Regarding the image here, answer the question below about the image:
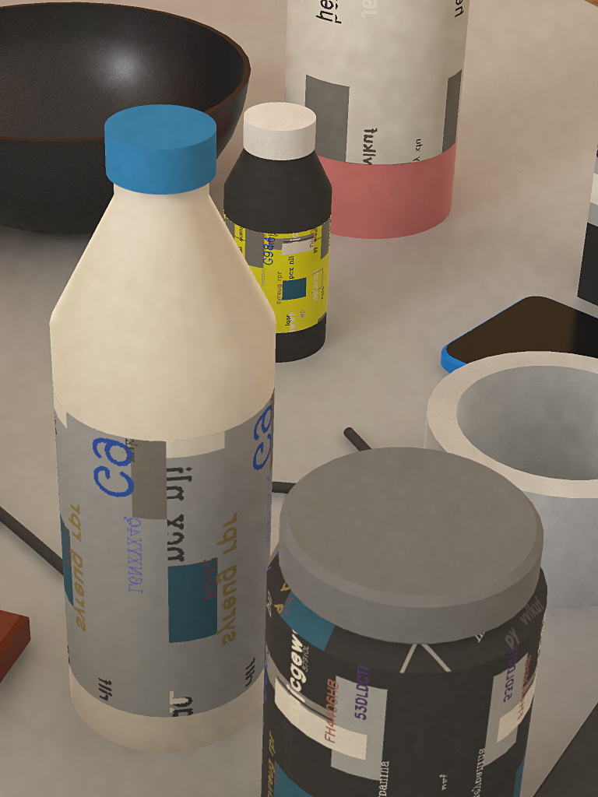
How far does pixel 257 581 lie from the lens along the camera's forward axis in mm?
513

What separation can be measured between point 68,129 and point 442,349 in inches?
11.08

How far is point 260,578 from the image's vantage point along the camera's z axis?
515 millimetres

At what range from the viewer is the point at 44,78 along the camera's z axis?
902 millimetres

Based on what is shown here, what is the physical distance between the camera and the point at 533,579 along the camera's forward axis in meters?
0.414

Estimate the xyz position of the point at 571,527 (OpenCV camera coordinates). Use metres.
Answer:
(0.093, 0.044, 0.575)

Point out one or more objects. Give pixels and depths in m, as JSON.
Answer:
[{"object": "jar", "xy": [402, 630], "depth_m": 0.399}]

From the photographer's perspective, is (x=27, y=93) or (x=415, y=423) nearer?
(x=415, y=423)

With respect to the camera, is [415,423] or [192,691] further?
[415,423]

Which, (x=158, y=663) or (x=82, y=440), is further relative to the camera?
(x=158, y=663)

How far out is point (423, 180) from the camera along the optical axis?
824 millimetres

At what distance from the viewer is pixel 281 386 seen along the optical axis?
2.341ft

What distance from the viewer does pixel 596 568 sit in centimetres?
58.6

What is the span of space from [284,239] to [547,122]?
31.9 centimetres

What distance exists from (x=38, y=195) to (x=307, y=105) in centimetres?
14.0

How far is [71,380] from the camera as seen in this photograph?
1.532 ft

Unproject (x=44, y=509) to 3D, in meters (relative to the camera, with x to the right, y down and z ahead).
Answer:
(-0.096, 0.042, 0.634)

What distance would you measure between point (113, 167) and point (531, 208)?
45.5 centimetres
